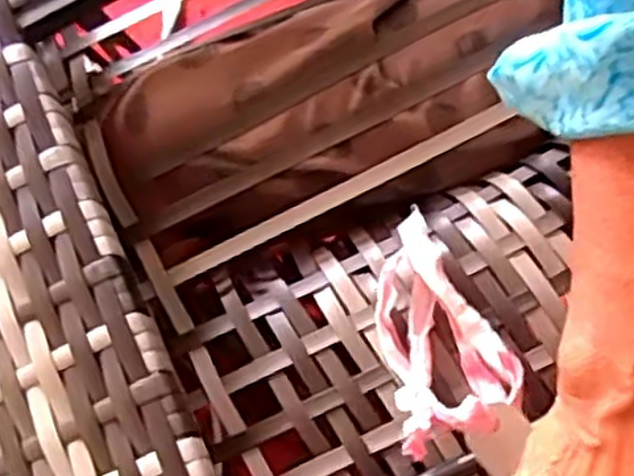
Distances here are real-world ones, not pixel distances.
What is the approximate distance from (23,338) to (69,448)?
0.052 metres

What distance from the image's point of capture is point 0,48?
1.299ft

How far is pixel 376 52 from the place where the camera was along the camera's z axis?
0.404m

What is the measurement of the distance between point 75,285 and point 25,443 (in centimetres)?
6.9

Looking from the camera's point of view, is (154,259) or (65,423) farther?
(154,259)

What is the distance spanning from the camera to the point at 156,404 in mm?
350

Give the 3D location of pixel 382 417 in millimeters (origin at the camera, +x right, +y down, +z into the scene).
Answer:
(30, 83, 390)

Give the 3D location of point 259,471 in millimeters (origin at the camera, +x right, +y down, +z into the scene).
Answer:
(-27, 109, 400)

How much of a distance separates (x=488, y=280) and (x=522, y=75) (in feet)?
0.335

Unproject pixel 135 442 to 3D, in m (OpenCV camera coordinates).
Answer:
(-0.074, 0.083, 0.350)

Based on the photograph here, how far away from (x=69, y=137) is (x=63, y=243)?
49 mm

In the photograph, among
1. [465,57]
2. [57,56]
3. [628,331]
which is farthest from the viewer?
[57,56]

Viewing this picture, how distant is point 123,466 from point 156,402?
0.029m

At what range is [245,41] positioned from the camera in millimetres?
421

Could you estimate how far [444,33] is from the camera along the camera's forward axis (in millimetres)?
407

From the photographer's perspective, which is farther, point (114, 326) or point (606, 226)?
point (114, 326)

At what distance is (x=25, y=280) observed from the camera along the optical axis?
1.231ft

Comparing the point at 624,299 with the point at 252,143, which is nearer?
the point at 624,299

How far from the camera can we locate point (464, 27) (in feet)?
1.336

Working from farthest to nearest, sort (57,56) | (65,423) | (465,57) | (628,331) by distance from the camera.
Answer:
(57,56) > (465,57) > (65,423) > (628,331)

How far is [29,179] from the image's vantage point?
380 millimetres

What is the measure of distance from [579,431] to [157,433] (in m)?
0.168

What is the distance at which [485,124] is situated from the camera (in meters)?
0.405
